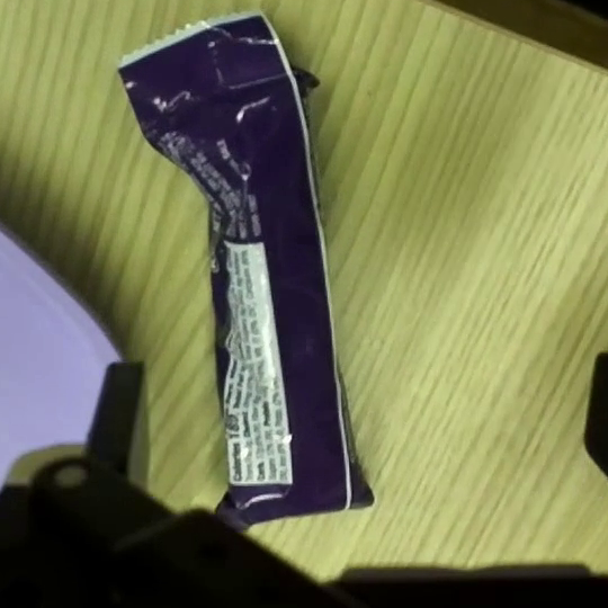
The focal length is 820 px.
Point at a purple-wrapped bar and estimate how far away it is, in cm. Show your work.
Pixel: (214, 86)
Edge pixels: (202, 23), (313, 513)
Size in the image = √((313 − 202)² + (513 − 23)²) = 502 px
True size ≈ 13.8 cm
Distance = focal length × true size ÷ size in the image = 820 × 13.8 ÷ 502 = 22.5 cm
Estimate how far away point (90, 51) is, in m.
0.224
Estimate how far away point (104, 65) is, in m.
0.225
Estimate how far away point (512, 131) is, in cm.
22.4
